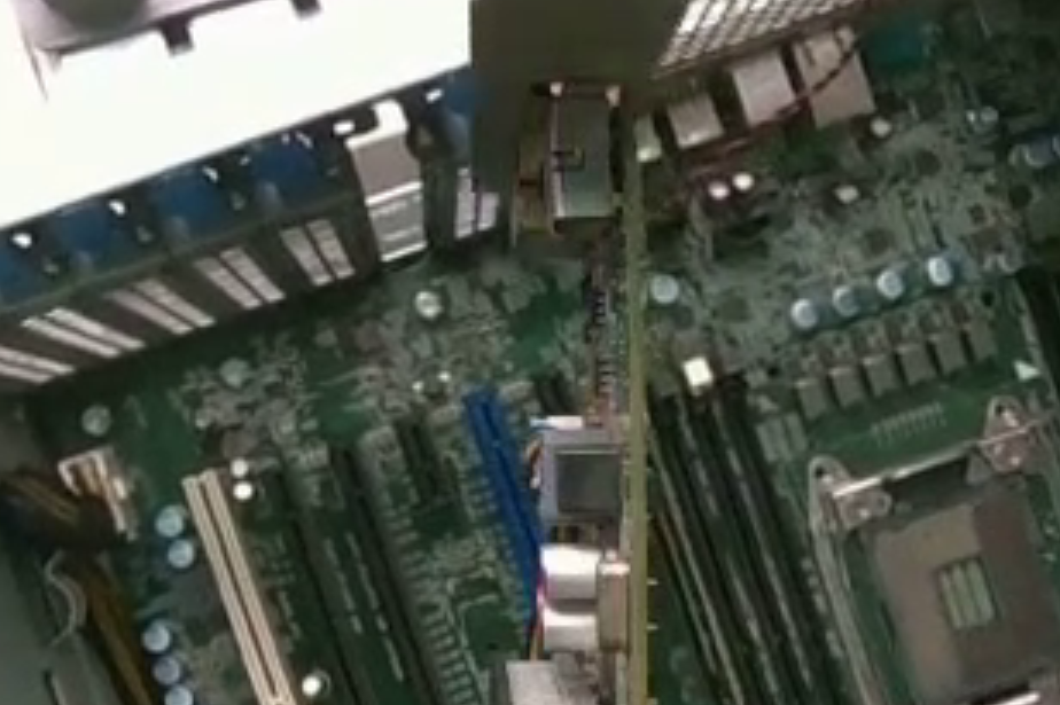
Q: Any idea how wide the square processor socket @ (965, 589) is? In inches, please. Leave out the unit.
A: 1.9
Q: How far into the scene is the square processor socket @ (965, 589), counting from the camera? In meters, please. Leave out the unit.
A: 0.393
